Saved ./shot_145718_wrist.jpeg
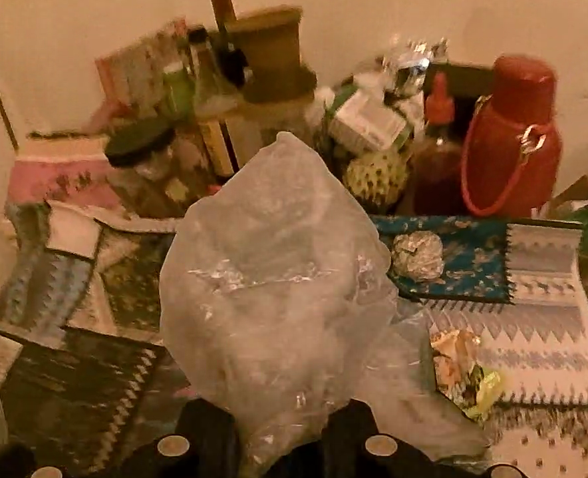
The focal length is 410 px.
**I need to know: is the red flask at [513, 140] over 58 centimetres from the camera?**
no

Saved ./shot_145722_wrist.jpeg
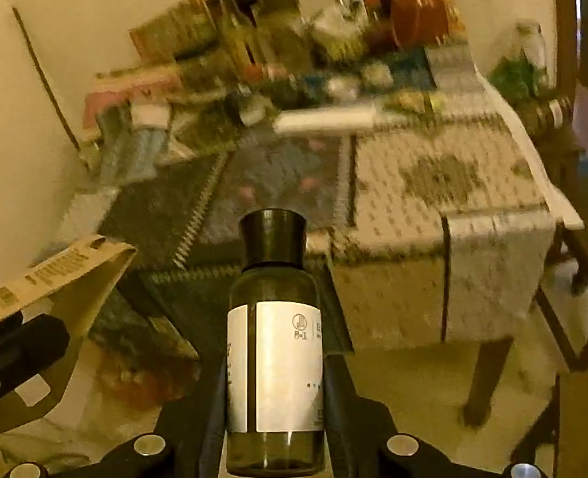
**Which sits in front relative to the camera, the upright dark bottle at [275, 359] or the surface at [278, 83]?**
the upright dark bottle at [275, 359]

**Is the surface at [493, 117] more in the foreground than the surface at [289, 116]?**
yes

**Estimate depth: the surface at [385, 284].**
46.1 centimetres

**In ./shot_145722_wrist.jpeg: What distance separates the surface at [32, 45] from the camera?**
95.0 centimetres

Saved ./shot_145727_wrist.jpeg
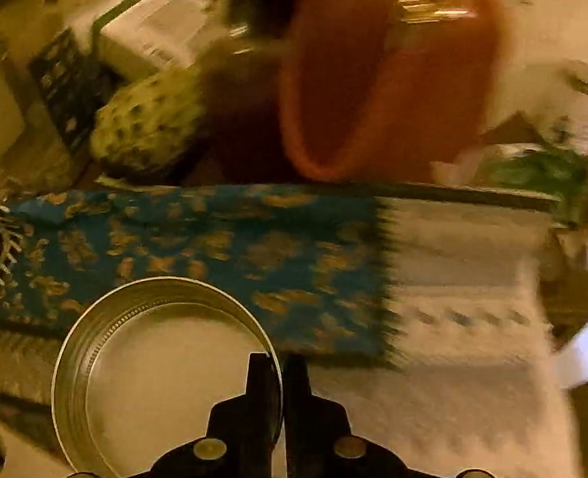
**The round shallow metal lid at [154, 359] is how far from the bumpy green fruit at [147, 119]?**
19.9 centimetres

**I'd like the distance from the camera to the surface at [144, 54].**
31.1 centimetres

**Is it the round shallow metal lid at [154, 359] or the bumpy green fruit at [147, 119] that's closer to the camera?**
the round shallow metal lid

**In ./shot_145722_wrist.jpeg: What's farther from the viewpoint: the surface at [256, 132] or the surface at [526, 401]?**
the surface at [526, 401]

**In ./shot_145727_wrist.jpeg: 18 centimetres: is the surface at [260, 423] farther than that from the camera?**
no

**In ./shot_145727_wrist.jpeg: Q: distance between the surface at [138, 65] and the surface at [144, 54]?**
1.1 centimetres

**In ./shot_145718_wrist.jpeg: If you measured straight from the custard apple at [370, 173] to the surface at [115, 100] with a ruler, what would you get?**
56.0 centimetres

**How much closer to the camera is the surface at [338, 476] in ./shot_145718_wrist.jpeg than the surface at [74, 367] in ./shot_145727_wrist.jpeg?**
5.4 centimetres

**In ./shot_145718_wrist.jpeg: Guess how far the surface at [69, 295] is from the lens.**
47.3 centimetres

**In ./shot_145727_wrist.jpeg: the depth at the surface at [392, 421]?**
18.3 centimetres

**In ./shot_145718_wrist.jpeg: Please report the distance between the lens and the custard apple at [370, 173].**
45.4 centimetres

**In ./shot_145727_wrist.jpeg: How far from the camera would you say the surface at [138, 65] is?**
31.5 centimetres

